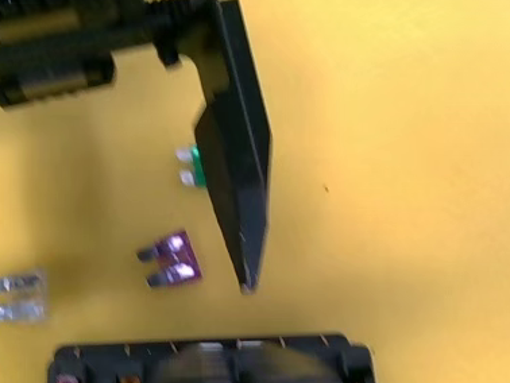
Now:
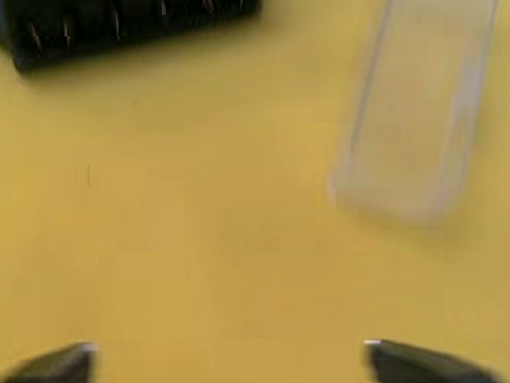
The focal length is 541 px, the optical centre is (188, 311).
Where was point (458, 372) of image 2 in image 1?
on the gripper
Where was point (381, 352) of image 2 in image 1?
on the gripper
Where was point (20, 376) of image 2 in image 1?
on the gripper
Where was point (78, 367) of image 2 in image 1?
on the gripper
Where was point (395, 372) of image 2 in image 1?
on the gripper
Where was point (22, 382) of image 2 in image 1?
on the gripper
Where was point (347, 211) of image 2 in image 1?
out of view
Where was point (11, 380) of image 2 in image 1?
on the gripper
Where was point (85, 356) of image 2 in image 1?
on the gripper
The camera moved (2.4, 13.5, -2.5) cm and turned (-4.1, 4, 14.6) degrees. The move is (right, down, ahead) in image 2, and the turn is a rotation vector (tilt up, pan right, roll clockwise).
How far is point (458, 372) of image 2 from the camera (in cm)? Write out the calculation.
Match in image 1: it moves with the camera, so can't triangulate
Estimated depth ≈ 7.7 cm
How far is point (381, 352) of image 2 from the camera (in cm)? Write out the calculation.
Match in image 1: it moves with the camera, so can't triangulate
Estimated depth ≈ 10.1 cm
